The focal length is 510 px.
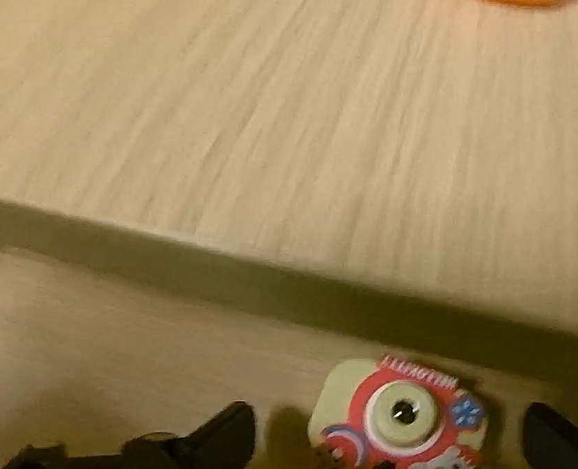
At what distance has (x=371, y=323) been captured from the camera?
0.078m

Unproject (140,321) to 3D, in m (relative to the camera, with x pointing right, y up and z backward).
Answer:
(-0.064, -0.035, -0.211)

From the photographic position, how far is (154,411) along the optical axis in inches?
7.41

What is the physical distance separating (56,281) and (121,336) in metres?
0.047

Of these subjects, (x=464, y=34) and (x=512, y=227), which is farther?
(x=464, y=34)

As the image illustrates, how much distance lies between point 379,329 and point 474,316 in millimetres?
16

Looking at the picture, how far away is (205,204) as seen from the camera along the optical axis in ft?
0.271

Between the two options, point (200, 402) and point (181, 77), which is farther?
point (200, 402)

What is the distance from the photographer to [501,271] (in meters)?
0.072

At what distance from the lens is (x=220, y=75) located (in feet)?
0.329

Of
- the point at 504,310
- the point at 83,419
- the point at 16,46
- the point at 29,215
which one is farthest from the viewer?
the point at 83,419

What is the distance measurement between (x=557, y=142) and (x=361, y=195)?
4.0 centimetres

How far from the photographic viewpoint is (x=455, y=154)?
8.4cm

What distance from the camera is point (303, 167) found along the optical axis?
0.085 meters

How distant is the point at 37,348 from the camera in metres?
0.208

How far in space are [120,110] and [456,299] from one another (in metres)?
0.072

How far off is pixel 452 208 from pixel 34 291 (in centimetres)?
20.9

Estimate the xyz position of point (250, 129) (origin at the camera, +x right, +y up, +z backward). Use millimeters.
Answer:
(-7, 19, -91)

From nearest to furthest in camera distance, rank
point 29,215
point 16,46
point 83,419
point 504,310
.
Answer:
point 504,310 → point 29,215 → point 16,46 → point 83,419

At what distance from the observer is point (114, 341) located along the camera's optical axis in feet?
0.678

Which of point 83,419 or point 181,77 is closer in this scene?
point 181,77

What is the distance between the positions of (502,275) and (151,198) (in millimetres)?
57

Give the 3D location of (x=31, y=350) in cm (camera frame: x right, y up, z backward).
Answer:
(-11.8, -4.7, -20.7)
